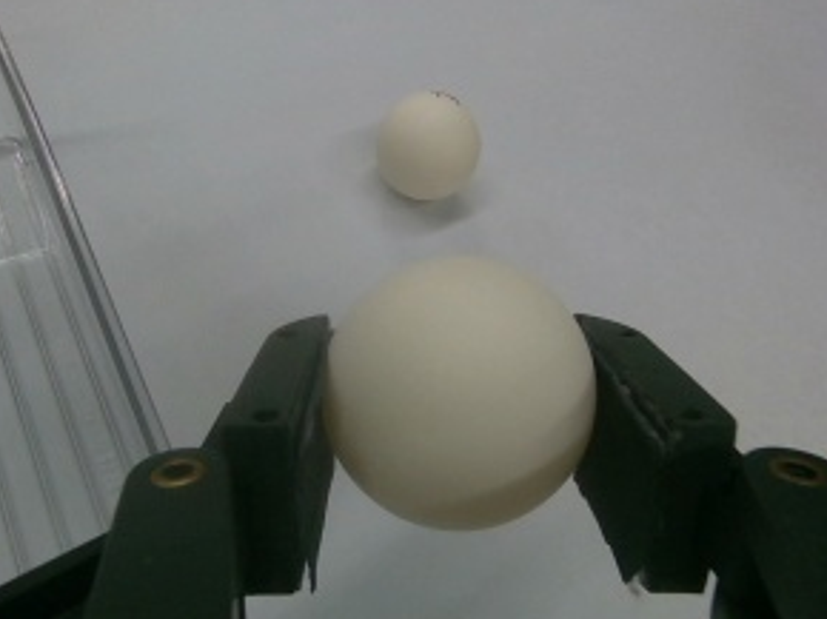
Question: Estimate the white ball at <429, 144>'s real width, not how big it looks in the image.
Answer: approximately 1.5in

